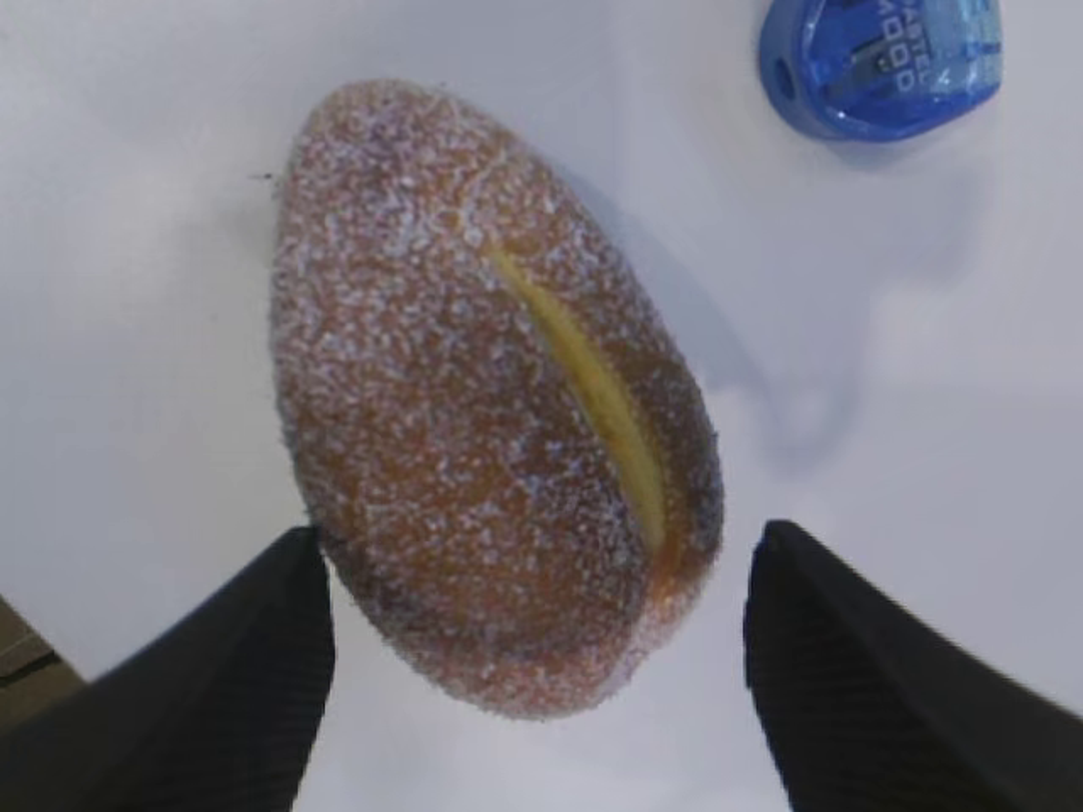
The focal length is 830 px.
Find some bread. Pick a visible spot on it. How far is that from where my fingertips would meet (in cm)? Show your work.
Where the fingertips would meet: at (536, 547), depth ≈ 12.1 cm
Bread: at (491, 396), depth ≈ 11.0 cm
Ahead = object depth − fingertip depth = 11.0 − 12.1 = -1.1 cm
Right of the fingertips ≈ -0.6 cm
Down from the fingertips ≈ -2.2 cm
Straight-line distance = √(ahead² + right² + down²) = √((-1.1)² + (-0.6)² + (-2.2)²) = 2.5 cm
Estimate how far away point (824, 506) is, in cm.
18.7
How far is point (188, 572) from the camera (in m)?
0.17
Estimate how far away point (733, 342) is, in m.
0.17
